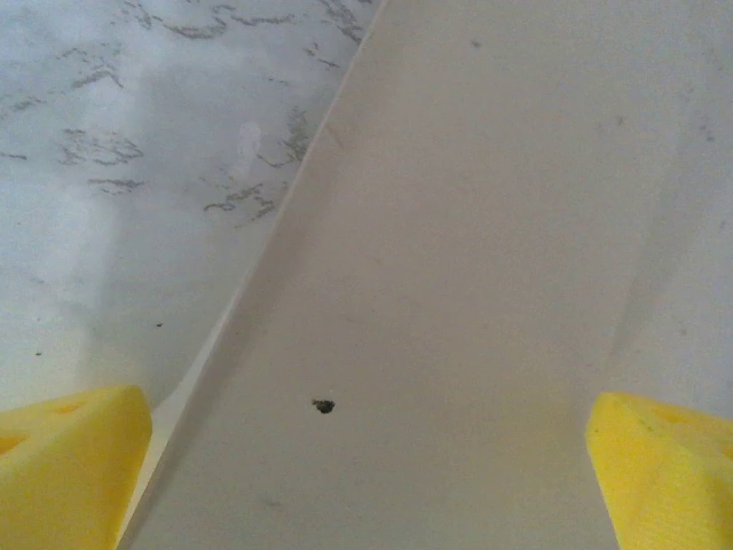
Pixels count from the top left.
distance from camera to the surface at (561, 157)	12.0 centimeters
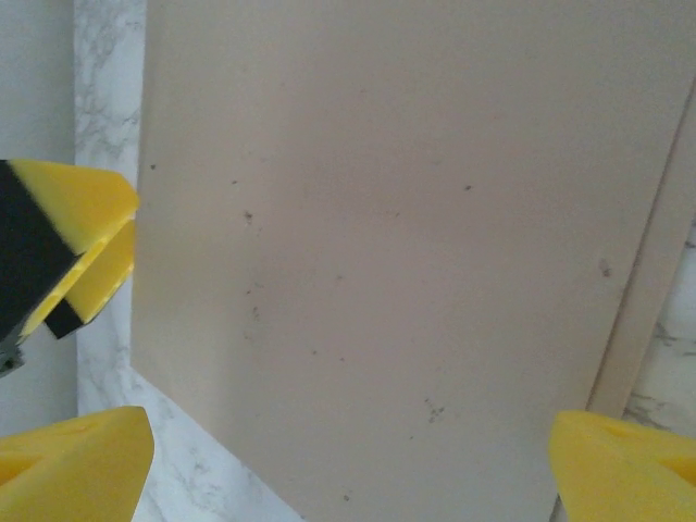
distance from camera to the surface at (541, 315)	10.7 centimeters
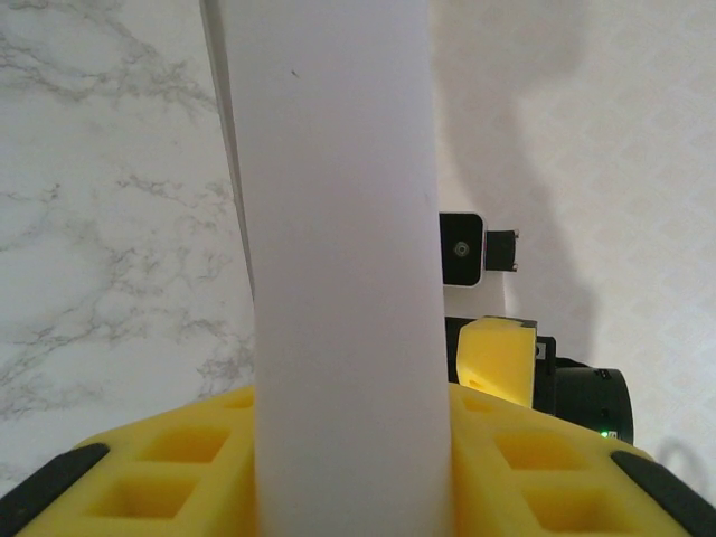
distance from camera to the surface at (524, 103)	55.3 centimeters
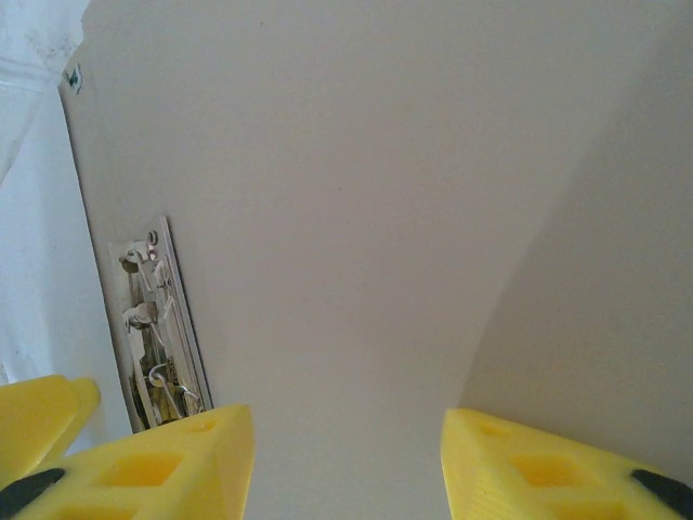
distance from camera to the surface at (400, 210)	9.6 centimeters
